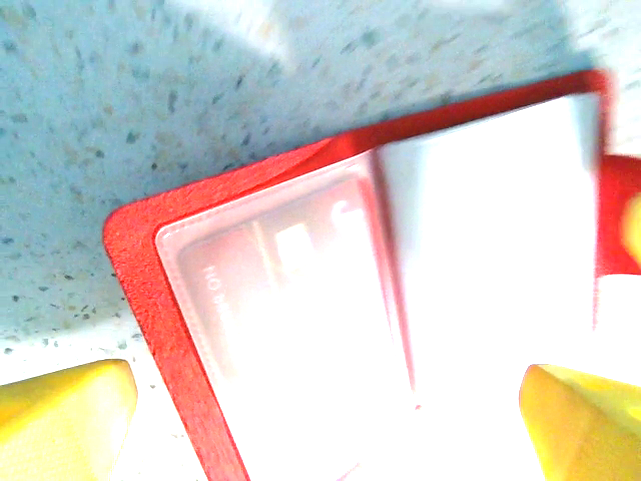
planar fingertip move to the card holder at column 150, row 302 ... 0.037 m left, then 0.024 m up
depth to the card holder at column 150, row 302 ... 0.082 m
